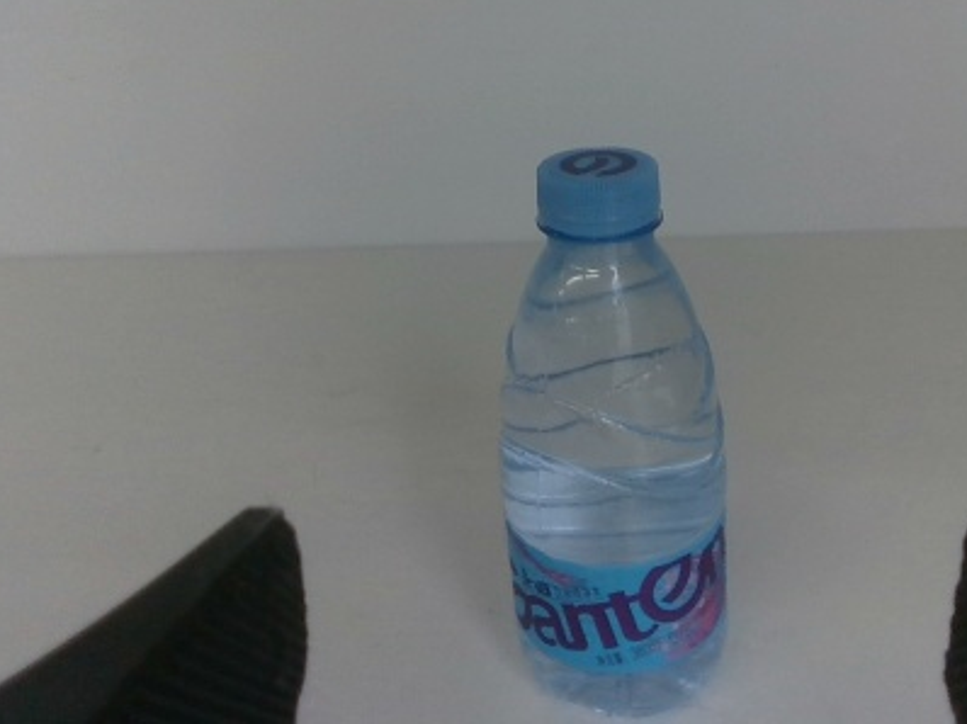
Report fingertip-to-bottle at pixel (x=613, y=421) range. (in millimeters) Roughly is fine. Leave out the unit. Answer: 154
